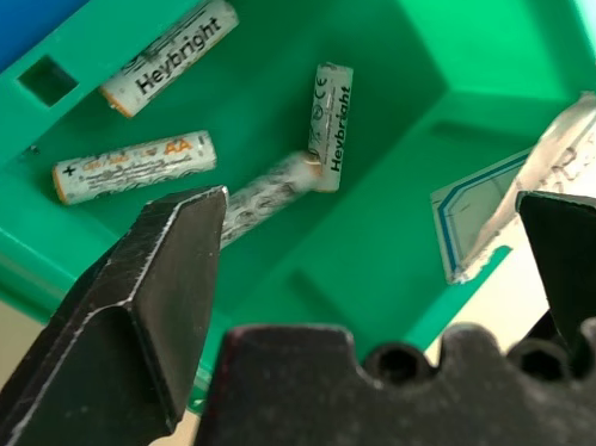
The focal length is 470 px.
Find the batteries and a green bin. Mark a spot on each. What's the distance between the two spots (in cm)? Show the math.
Batteries: at (333, 125), depth: about 21.0 cm
Green bin: at (441, 38), depth: about 21.6 cm
Difference in the image plane: about 6.4 cm
Depth difference = 21.6 - 21.0 = 0.6 cm
Total distance = sqrt(difference in the image plane^2 + depth difference^2) = sqrt(6.4^2 + 0.6^2) = 6.4 cm
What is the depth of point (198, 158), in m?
0.18
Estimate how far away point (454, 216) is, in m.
0.17
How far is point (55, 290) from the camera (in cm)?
11.5
